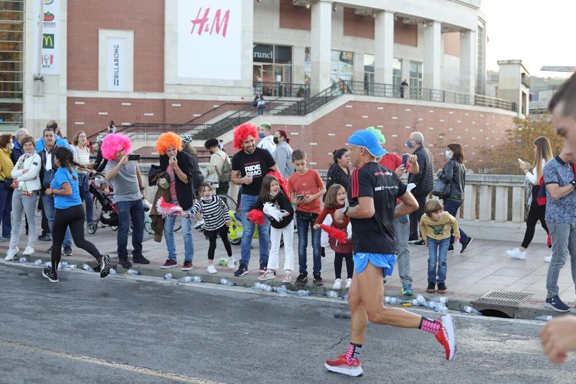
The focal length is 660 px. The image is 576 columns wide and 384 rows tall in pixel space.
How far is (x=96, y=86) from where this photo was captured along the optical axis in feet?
116

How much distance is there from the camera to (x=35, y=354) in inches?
237

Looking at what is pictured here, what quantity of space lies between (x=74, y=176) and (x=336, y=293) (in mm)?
4197

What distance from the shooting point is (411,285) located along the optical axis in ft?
30.3

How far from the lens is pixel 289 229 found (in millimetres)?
9734

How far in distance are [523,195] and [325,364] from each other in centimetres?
902

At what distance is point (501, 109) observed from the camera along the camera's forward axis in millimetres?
51500

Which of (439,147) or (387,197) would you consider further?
(439,147)

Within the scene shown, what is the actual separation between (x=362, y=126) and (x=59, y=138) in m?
27.3

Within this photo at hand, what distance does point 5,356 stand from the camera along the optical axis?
5.95 m

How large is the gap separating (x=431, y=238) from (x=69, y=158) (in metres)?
5.31

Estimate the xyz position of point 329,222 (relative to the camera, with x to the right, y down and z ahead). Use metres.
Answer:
(0.59, 0.43, 9.45)

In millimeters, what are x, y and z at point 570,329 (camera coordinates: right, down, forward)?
(930, 451, 2189)

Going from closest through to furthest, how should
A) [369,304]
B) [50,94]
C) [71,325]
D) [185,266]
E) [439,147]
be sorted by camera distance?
[369,304]
[71,325]
[185,266]
[50,94]
[439,147]

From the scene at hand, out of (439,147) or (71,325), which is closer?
(71,325)

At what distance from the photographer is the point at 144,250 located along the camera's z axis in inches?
494

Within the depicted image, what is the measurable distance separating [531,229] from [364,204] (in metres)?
6.49

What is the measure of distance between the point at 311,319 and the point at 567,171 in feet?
11.3

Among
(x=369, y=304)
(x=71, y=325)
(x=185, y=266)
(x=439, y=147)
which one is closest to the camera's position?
(x=369, y=304)

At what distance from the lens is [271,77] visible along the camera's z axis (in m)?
41.7

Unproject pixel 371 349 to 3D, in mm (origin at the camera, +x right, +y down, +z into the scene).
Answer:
(810, 1521, 6430)

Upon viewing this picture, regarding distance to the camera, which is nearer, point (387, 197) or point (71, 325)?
point (387, 197)

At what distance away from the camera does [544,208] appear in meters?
10.5
